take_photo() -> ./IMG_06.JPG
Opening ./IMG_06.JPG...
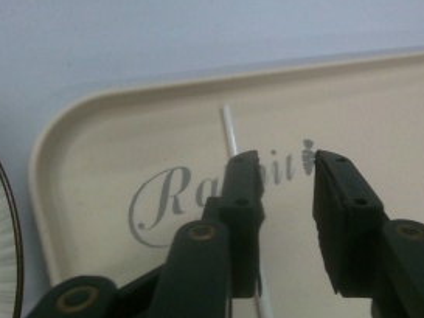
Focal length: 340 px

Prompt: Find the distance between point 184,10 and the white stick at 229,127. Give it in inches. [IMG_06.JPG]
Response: About 2.6 in

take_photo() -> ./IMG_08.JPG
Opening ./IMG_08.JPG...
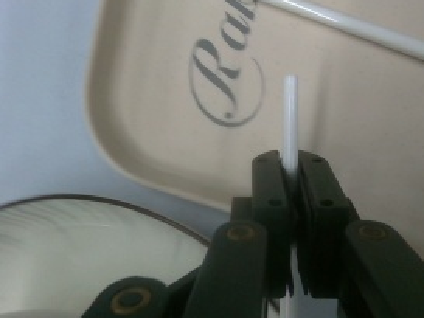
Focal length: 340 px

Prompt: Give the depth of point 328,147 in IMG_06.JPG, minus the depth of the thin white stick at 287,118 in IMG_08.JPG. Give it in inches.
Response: 3.1 in

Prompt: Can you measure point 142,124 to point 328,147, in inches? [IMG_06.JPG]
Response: About 4.0 in

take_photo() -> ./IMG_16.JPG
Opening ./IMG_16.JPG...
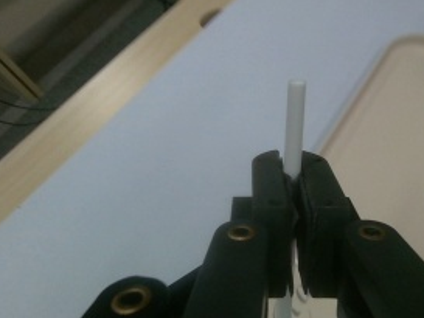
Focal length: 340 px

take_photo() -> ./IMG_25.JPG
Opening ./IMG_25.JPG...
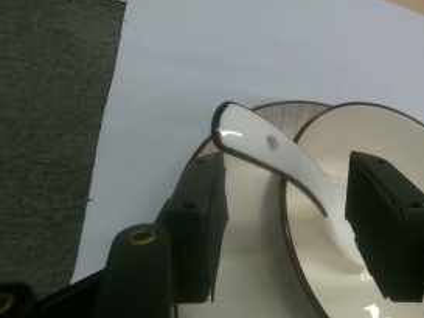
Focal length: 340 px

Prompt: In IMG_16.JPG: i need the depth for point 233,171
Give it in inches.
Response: About 13.1 in

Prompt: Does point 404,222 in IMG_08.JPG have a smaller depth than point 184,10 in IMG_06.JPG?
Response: Yep

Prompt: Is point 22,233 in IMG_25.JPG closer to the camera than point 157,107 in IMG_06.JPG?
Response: Nope

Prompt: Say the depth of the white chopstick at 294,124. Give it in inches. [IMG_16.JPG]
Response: About 3.7 in

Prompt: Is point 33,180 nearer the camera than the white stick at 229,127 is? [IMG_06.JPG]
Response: Yep

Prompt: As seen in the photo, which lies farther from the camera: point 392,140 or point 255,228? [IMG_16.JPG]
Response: Point 392,140

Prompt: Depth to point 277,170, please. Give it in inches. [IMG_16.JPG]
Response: About 3.8 in

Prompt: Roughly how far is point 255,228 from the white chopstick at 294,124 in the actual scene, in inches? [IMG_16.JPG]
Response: About 1.4 in

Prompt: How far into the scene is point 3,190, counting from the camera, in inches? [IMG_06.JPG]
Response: About 4.2 in

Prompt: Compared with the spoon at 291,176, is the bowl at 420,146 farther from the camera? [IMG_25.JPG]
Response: Yep

